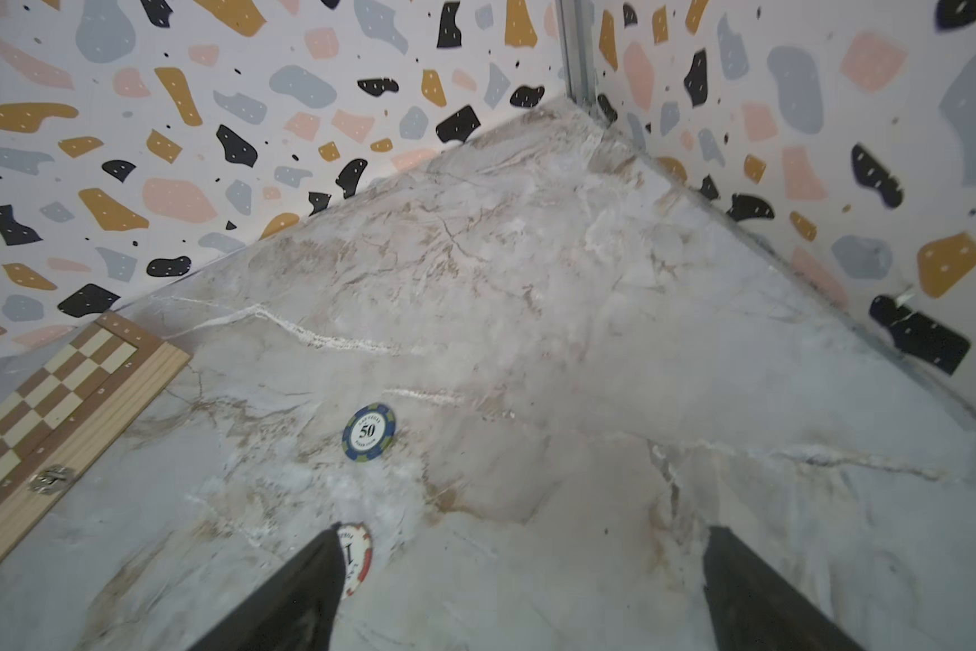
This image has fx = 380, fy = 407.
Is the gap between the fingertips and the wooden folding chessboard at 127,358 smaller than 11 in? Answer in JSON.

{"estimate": false}

